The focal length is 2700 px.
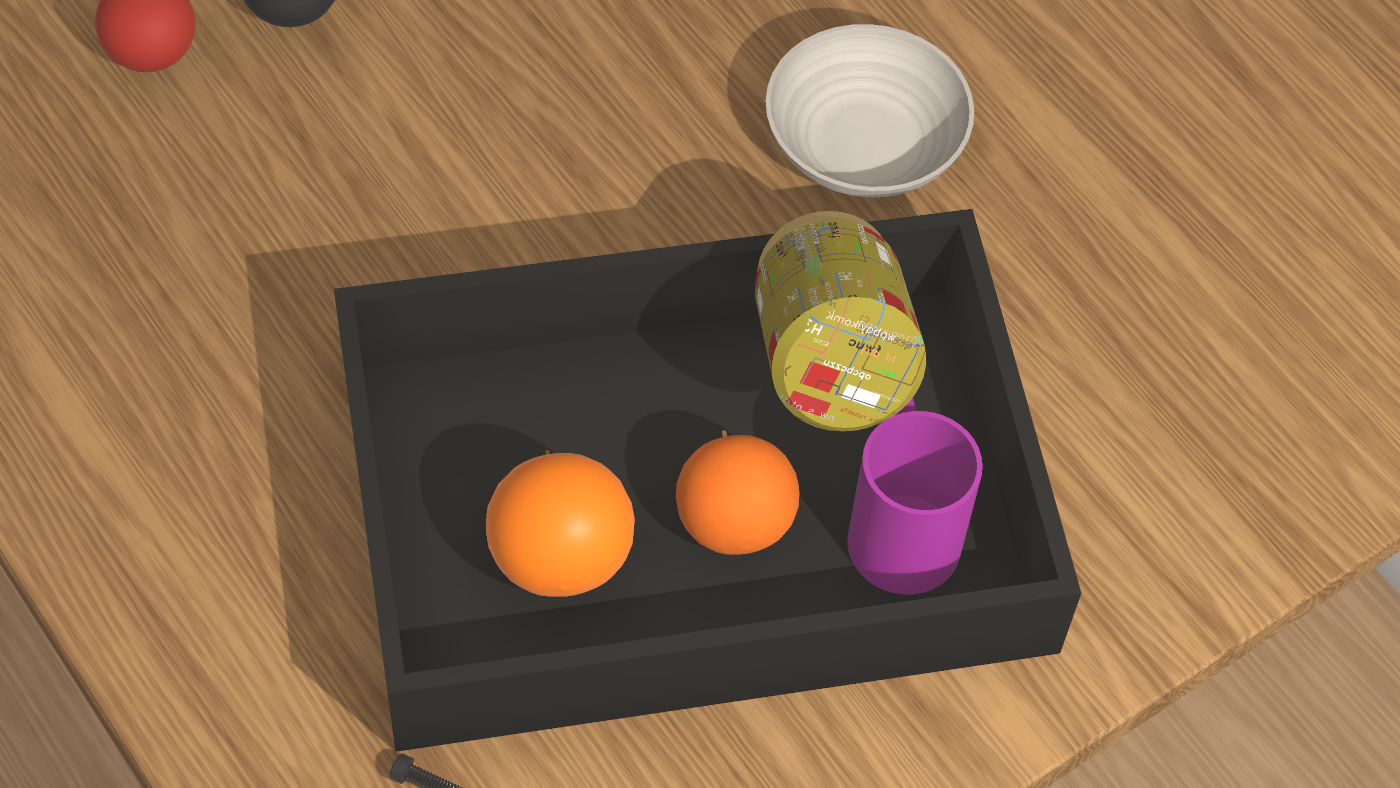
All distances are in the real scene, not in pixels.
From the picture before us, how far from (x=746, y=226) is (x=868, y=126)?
0.11 meters

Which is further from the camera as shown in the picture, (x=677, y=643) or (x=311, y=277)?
(x=311, y=277)

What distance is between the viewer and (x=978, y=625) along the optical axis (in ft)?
4.88

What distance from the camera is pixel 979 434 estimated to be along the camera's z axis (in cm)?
161.0

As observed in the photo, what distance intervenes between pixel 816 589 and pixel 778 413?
0.391 ft

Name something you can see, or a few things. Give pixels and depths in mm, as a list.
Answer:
- mug (919,479): 1564 mm
- bowl (869,110): 1732 mm

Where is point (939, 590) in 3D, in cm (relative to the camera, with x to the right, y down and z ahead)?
(13.8, 11.3, 155.4)

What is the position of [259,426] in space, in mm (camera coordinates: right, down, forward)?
(-260, 19, 1596)

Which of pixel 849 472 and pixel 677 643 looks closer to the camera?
pixel 677 643

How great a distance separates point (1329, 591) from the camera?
1585 millimetres

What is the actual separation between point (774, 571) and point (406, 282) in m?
0.27

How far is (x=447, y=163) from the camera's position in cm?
170.1

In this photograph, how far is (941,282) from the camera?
65.06 inches

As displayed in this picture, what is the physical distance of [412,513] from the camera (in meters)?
1.57

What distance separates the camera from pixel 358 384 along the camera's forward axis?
1.53m

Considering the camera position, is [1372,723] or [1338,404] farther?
[1372,723]

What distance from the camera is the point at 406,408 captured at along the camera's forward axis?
5.259ft

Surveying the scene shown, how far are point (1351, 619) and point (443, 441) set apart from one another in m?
1.00
